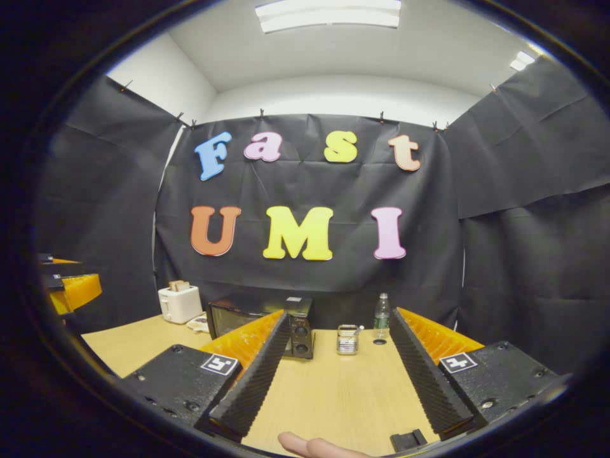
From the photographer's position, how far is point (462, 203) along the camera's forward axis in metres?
0.926

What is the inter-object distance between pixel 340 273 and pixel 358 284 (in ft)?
0.377

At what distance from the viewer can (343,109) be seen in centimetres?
120.2

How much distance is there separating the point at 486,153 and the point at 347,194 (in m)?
0.844

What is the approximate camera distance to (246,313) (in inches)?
22.72

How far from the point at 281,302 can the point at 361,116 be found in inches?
54.01

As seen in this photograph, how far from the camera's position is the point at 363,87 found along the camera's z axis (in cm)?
123.6

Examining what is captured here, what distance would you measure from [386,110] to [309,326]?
1.575 meters

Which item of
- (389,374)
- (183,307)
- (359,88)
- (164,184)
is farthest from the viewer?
(359,88)

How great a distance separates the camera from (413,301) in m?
0.937

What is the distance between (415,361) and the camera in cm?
7.6

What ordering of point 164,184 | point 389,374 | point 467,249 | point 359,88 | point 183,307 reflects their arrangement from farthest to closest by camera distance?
point 359,88 > point 164,184 > point 467,249 > point 183,307 > point 389,374

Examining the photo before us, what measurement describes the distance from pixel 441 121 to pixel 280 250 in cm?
158.1

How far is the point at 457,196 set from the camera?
985 millimetres

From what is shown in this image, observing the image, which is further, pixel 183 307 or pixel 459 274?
pixel 459 274

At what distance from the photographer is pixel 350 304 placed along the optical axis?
3.160ft

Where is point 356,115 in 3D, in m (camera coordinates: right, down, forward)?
(0.319, -0.895, 1.180)

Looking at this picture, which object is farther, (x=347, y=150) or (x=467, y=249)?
(x=347, y=150)

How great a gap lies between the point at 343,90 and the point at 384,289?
5.361ft

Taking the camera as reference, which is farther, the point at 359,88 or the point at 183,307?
the point at 359,88

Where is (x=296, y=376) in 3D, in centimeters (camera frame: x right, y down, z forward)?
(-4.7, 47.8, 44.3)

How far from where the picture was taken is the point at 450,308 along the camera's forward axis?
2.886 ft

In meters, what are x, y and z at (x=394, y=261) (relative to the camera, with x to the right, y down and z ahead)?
(0.467, 0.193, 0.991)
